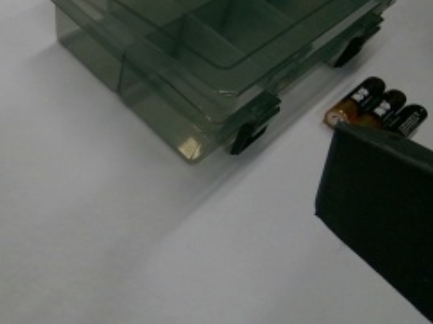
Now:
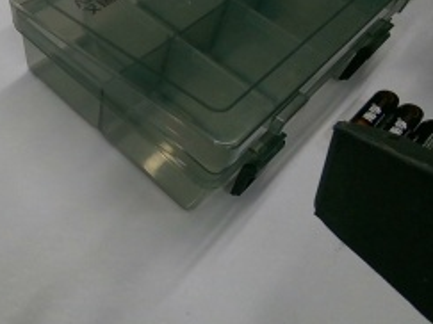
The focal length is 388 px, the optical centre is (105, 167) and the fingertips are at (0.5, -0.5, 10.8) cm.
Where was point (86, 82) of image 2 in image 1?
[110, 47]
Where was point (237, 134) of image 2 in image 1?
[237, 86]
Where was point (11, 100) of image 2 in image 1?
[39, 67]
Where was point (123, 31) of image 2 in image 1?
[145, 6]
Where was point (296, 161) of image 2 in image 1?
[291, 131]
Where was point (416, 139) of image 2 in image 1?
[396, 120]
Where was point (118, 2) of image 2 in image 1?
out of view
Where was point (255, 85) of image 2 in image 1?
[253, 52]
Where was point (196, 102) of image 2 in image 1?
[205, 61]
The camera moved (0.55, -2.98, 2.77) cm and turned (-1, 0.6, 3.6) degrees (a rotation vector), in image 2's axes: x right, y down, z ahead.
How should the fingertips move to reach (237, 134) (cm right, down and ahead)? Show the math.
Same point in image 1: (237, 86)
Lens distortion: small
With the camera's turn undone = (237, 86) rotated by (1, -0.6, -3.6) degrees = (227, 71)
Disparity in y = 71 − 134 = -63 px
Pixels from centre = 71 − 167 = -96 px
Depth = (focal length × move down − pixels from centre × move ahead) / disparity = (388 × (-2.98) − (-96) × 2.77) / (-63) = (-1156.24 − (-265.92)) / (-63) = -890.32 / (-63) = 14.1 cm
Right of the camera = (x − centre x) × depth / focal length = (237 − 105) × 14.1 / 388 = 4.8 cm
Down from the camera = (y − centre y) × depth / focal length = (134 − 167) × 14.1 / 388 = -1.2 cm
From the fingertips = (right, down, depth) − fingertips = (4.8, -1.2, 14.1) − (0.5, -0.5, 10.8) = (4.3, -0.7, 3.3) cm
Would the fingertips close on that exact spot? no
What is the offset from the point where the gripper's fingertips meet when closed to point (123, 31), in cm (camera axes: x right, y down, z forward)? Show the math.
Same point in image 1: (145, 6)
Lens distortion: small
With the camera's turn undone = (145, 6) rotated by (1, -0.6, -3.6) degrees = (131, -4)
Disparity in y = -4 − 31 = -35 px
Pixels from centre = -4 − 167 = -171 px
Depth = (focal length × move down − pixels from centre × move ahead) / disparity = (388 × (-2.98) − (-171) × 2.77) / (-35) = (-1156.24 − (-473.67)) / (-35) = -682.57 / (-35) = 19.5 cm
Right of the camera = (x − centre x) × depth / focal length = (123 − 105) × 19.5 / 388 = 0.9 cm
Down from the camera = (y − centre y) × depth / focal length = (31 − 167) × 19.5 / 388 = -6.8 cm
From the fingertips = (right, down, depth) − fingertips = (0.9, -6.8, 19.5) − (0.5, -0.5, 10.8) = (0.4, -6.3, 8.7) cm
Would the fingertips close on that exact spot? no
